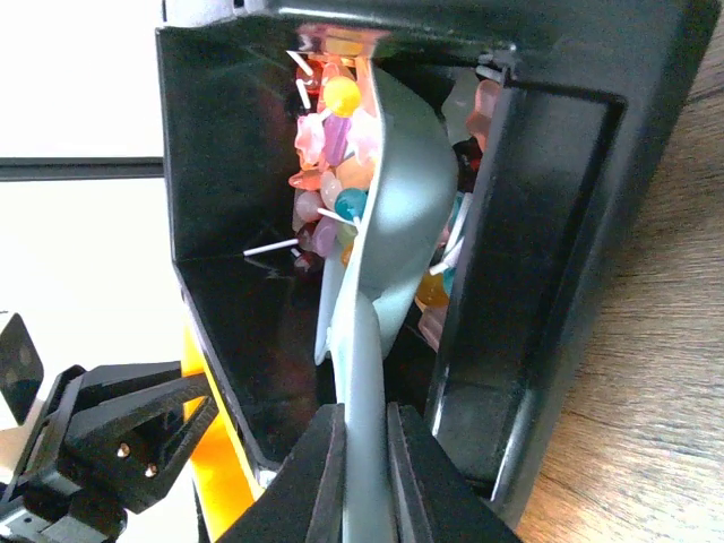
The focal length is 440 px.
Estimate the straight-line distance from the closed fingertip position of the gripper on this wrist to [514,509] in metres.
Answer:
0.05

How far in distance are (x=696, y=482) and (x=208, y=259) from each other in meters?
0.21

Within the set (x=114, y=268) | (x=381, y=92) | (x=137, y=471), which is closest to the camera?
(x=381, y=92)

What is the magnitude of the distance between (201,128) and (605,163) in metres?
0.17

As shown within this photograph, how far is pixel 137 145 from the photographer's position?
0.67m

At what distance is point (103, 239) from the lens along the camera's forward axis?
2.298 feet

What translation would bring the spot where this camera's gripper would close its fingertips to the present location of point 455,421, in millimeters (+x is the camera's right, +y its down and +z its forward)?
(20, 0, 6)

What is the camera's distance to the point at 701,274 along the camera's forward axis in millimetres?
92

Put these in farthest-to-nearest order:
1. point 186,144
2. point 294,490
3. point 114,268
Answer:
point 114,268
point 186,144
point 294,490

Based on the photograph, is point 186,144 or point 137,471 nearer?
point 186,144

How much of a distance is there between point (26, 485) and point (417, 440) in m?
0.23

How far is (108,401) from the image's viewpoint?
237 millimetres

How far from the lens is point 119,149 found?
2.188 ft

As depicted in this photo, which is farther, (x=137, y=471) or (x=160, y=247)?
(x=160, y=247)

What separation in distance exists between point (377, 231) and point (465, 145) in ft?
0.13

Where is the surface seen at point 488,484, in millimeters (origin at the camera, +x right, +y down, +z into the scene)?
(32, 53, 108)

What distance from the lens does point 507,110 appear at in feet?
0.24

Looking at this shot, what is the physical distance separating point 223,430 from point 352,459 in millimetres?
209

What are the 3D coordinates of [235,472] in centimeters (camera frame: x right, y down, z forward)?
(-7.1, 11.5, 25.1)

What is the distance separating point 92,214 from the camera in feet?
2.28

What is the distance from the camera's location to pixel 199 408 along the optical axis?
0.829ft

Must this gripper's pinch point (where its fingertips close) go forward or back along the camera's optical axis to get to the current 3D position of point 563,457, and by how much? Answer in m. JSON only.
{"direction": "forward", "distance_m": 0.033}

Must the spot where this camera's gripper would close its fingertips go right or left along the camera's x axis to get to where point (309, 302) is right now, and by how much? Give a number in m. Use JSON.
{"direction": "left", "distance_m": 0.025}

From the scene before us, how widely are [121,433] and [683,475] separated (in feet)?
0.78

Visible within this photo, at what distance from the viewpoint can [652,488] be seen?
0.11 metres

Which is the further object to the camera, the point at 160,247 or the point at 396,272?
the point at 160,247

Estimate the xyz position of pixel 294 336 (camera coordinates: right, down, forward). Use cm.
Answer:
(-2.7, 2.7, 18.0)
